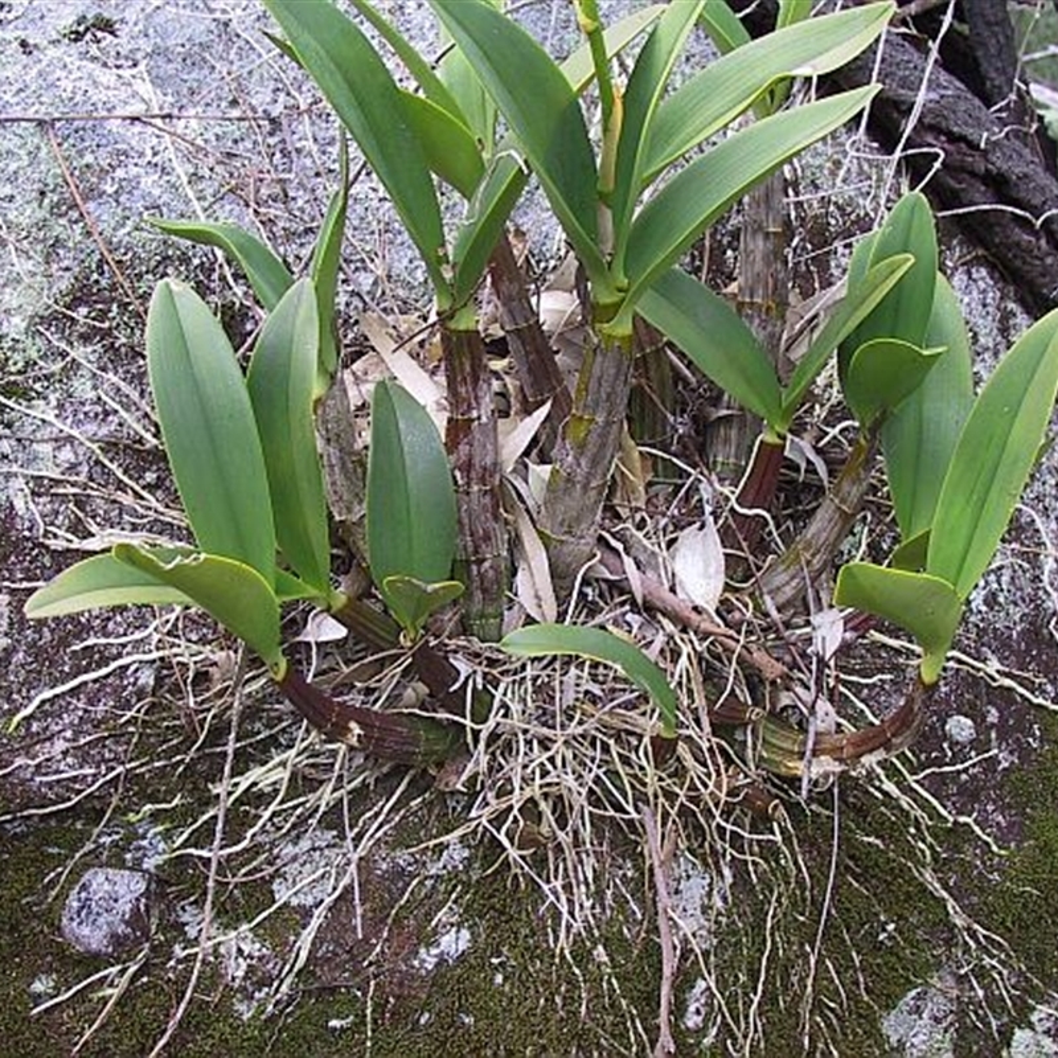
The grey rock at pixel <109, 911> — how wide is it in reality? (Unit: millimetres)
44 millimetres.

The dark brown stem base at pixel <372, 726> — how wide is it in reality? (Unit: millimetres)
20 millimetres.

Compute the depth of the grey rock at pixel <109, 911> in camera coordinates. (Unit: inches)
38.0 inches.

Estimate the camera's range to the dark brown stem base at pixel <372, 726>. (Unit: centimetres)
93.2 centimetres.

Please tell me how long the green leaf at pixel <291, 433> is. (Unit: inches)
5.2 inches.

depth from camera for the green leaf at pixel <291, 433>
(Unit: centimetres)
87.5 centimetres.

